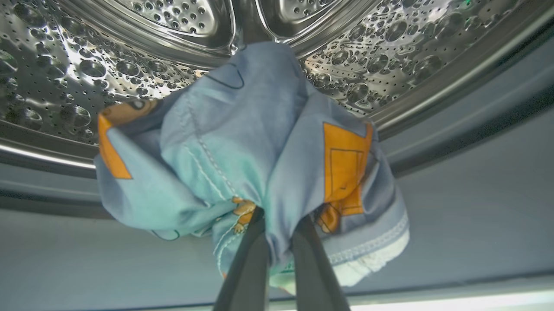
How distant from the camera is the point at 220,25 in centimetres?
30.7

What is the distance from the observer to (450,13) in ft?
0.688

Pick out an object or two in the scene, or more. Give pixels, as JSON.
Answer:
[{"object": "light blue garment", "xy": [259, 142]}]
